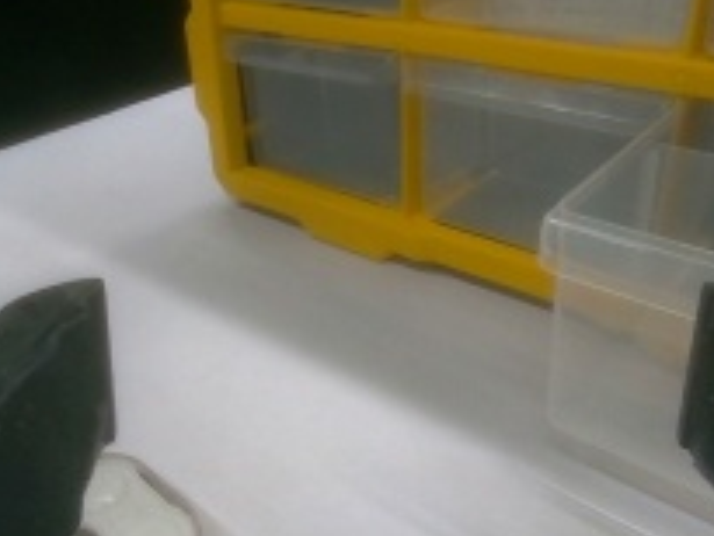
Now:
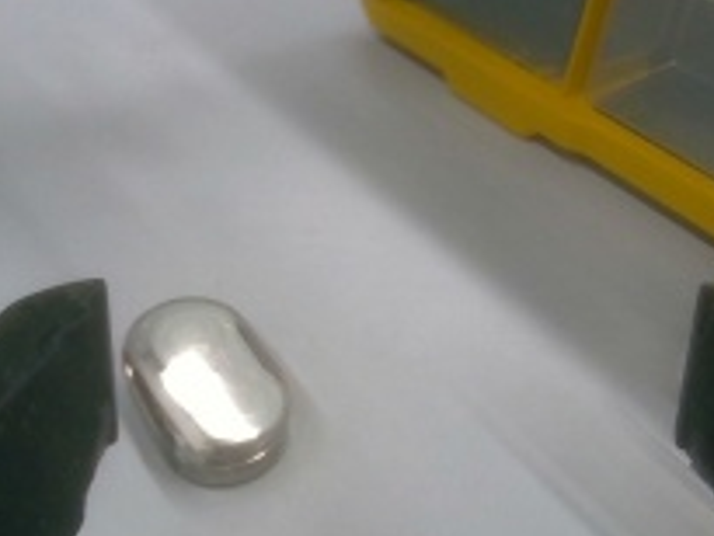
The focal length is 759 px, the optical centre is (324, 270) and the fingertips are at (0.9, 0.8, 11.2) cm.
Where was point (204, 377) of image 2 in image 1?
[112, 526]
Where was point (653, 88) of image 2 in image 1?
[482, 196]
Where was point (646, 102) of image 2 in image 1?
[478, 208]
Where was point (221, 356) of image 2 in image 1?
[125, 503]
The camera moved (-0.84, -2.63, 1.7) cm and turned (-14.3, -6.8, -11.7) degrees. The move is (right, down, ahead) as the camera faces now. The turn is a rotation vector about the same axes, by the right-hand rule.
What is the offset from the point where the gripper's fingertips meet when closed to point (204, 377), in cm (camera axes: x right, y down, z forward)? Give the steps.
Match in image 1: (112, 526)
Lens distortion: small
With the camera's turn undone = (112, 526) rotated by (14.3, 6.8, 11.7) degrees = (188, 289)
Parallax in y = 289 − 377 = -88 px
Pixels from centre = 289 − 270 = 19 px
Depth = (focal length × move down − pixels from centre × move ahead) ÷ parallax = (759 × (-2.63) − 19 × 1.7) ÷ (-88) = (-1996.17 − 32.3) ÷ (-88) = -2028.47 ÷ (-88) = 23.1 cm
Right of the camera = (x − centre x) × depth ÷ focal length = (204 − 324) × 23.1 ÷ 759 = -3.7 cm
Down from the camera = (y − centre y) × depth ÷ focal length = (377 − 270) × 23.1 ÷ 759 = 3.3 cm
From the fingertips = (right, down, depth) − fingertips = (-3.7, 3.3, 23.1) − (0.9, 0.8, 11.2) = (-4.6, 2.5, 11.9) cm
If I closed now, would that point be between the fingertips? no
